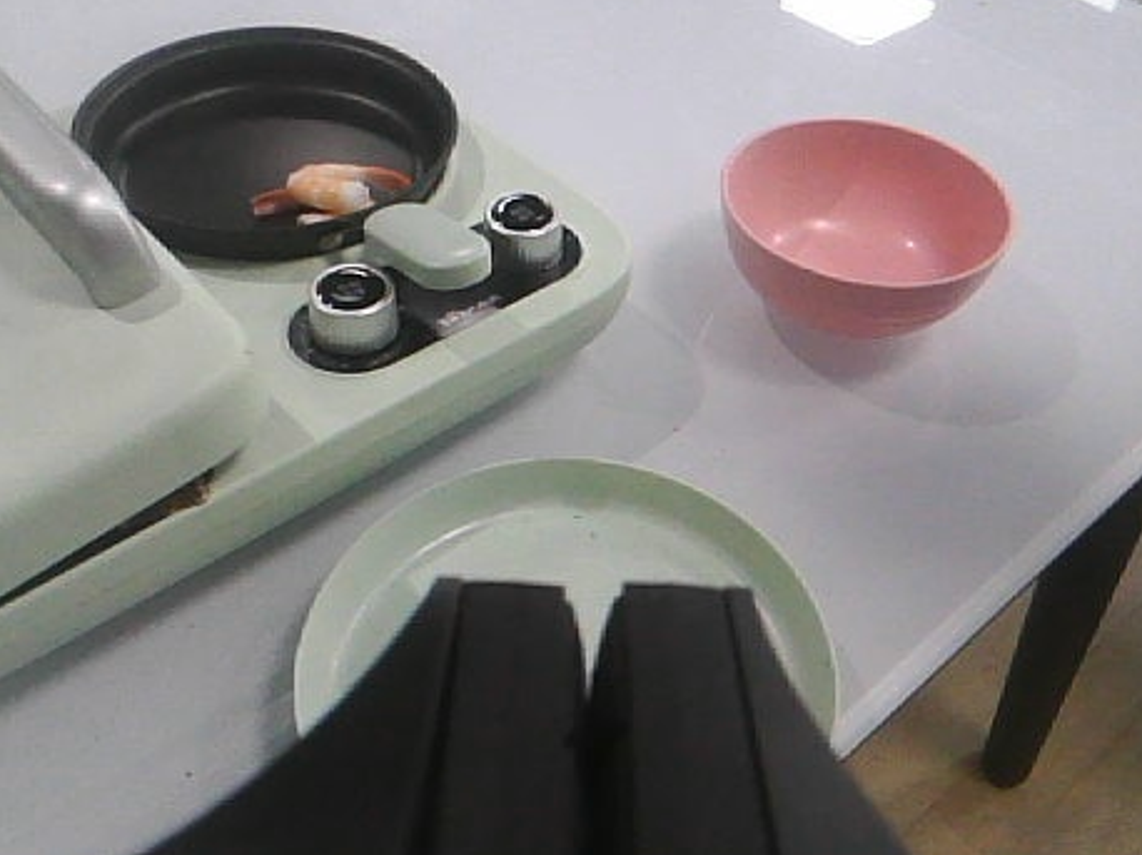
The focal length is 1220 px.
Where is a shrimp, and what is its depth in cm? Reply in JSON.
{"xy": [325, 188], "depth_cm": 52.1}
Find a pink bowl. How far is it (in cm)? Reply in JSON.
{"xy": [868, 225], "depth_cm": 61.5}
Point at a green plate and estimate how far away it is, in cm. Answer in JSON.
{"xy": [584, 529], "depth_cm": 48.3}
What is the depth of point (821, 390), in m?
0.559
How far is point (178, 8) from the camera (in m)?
0.780
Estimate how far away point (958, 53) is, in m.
0.795
